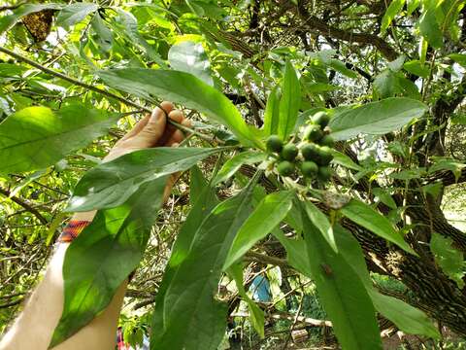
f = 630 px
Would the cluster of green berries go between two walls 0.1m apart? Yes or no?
yes
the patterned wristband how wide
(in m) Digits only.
0.017
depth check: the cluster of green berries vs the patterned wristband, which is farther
patterned wristband
